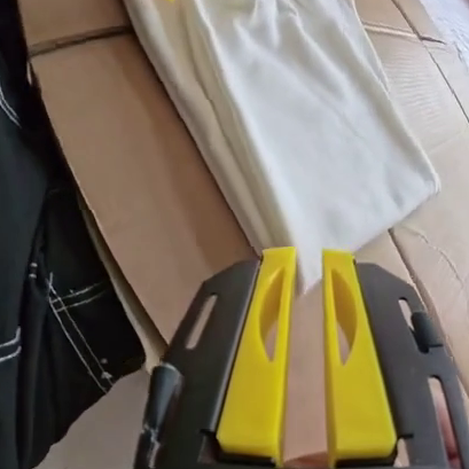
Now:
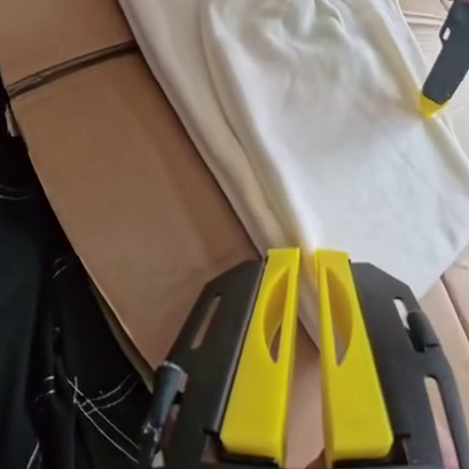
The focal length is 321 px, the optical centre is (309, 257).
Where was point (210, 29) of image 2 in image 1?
[194, 21]
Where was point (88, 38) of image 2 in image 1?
[97, 22]
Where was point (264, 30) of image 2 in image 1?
[232, 21]
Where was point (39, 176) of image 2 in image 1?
[50, 113]
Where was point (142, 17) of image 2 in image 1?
[138, 6]
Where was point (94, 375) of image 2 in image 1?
[69, 276]
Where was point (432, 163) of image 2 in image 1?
[380, 137]
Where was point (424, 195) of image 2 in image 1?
[371, 161]
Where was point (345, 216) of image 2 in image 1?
[295, 165]
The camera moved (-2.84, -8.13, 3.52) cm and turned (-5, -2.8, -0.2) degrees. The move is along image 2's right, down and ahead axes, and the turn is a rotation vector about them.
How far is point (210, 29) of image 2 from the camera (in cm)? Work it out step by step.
In image 1: (194, 21)
Lens distortion: too large to triangulate
Depth by eye ~ 20.1 cm
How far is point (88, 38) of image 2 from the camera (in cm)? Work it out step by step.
In image 1: (97, 22)
Lens distortion: too large to triangulate
Depth by eye ~ 17.2 cm
